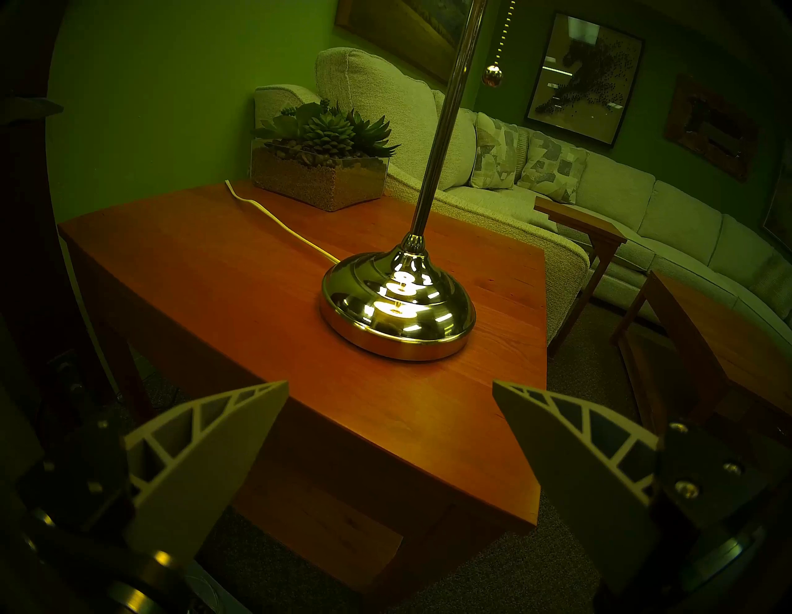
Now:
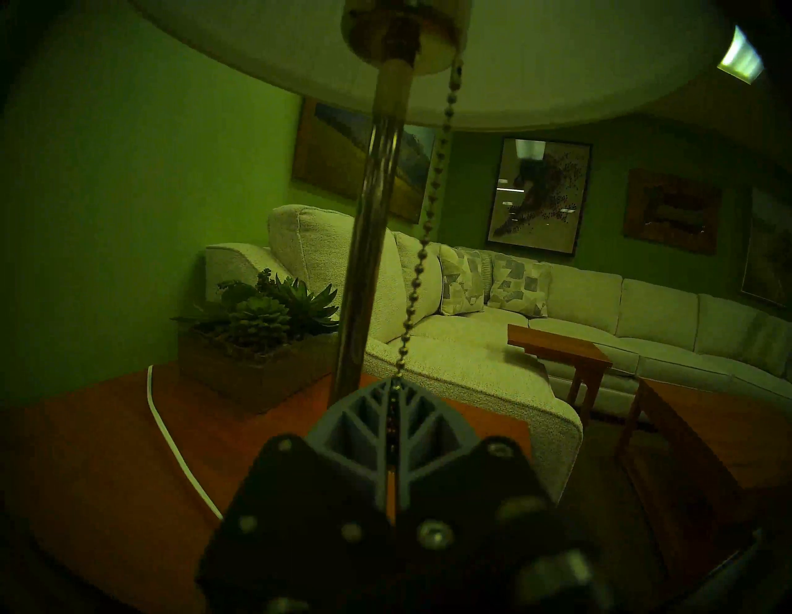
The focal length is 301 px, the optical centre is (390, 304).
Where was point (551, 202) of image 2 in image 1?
[598, 87]
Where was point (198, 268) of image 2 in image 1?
[248, 111]
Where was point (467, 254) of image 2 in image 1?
[505, 126]
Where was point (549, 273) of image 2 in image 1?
[585, 160]
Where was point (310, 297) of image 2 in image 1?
[366, 124]
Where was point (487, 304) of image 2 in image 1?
[517, 183]
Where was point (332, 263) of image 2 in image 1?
[377, 107]
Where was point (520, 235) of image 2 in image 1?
[562, 116]
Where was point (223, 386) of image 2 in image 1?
[297, 192]
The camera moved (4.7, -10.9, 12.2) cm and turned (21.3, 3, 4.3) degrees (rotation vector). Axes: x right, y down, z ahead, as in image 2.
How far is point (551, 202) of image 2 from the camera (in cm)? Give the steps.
In image 1: (598, 87)
Lens distortion: too large to triangulate
Depth ≈ 249.9 cm
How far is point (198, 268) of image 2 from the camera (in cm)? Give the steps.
In image 1: (248, 111)
Lens distortion: too large to triangulate
Depth ≈ 79.1 cm
